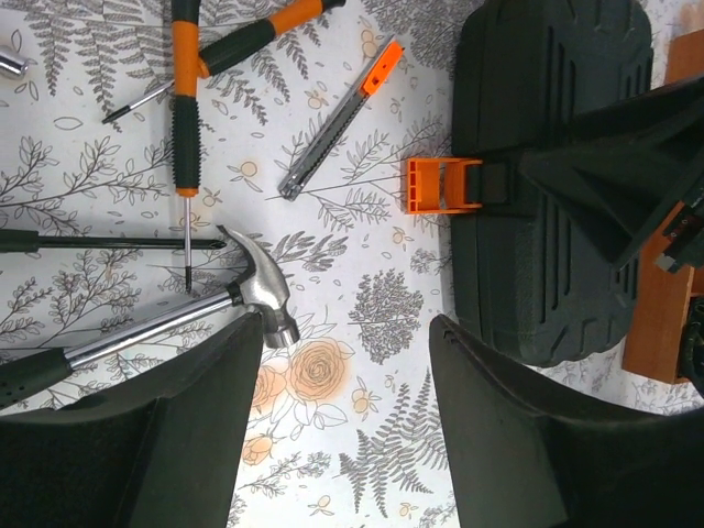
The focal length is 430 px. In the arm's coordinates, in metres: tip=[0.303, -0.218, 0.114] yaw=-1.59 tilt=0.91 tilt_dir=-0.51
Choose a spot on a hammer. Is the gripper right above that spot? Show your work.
Hammer: at (259, 292)
Spot straight below the gripper: (260, 289)
Gap right in the image ≈ -0.001 m
Gap up in the image ≈ -0.001 m
Image right, in the arm's axes = (cos(yaw), sin(yaw)) = (cos(-1.59), sin(-1.59)) = (-0.019, -1.000)
Image up, in the arm's axes = (-sin(yaw), cos(yaw)) = (1.000, -0.019)
Move = gap right × image right + gap up × image up = -0.001 × (-0.019, -1.000) + (-0.001) × (1.000, -0.019) = (-0.001, 0.001) m
Target = tip + move = (0.303, -0.218) + (-0.001, 0.001) = (0.302, -0.217) m
Distance to move = √((-0.001)² + 0.001²) = 0.001 m
Lined up (within 0.02 m)? 0.001 < 0.02, so yes
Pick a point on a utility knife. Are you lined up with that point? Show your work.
Utility knife: at (336, 121)
Spot straight below the gripper: (260, 289)
Gap right in the image ≈ 0.052 m
Gap up in the image ≈ 0.094 m
Image right, in the arm's axes = (cos(yaw), sin(yaw)) = (cos(-1.59), sin(-1.59)) = (-0.019, -1.000)
Image up, in the arm's axes = (-sin(yaw), cos(yaw)) = (1.000, -0.019)
Move = gap right × image right + gap up × image up = 0.052 × (-0.019, -1.000) + 0.094 × (1.000, -0.019) = (0.093, -0.054) m
Target = tip + move = (0.303, -0.218) + (0.093, -0.054) = (0.396, -0.272) m
Distance to move = √(0.093² + (-0.054)²) = 0.108 m
Lined up (within 0.02 m)? 0.108 ≥ 0.02, so no
